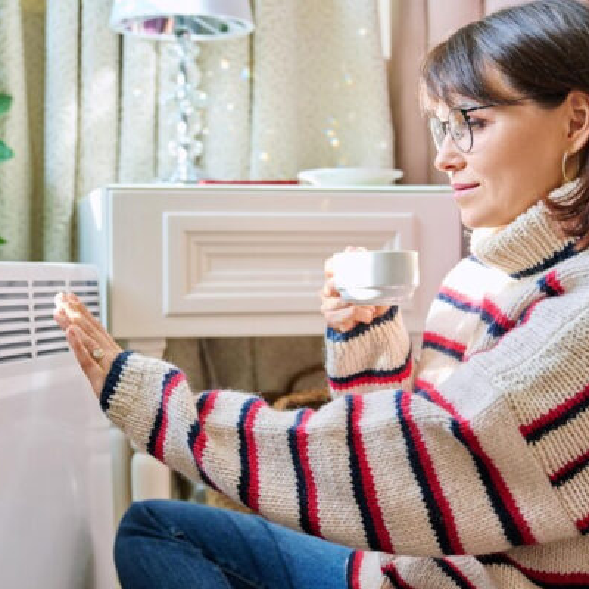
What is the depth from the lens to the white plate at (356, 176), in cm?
157.7
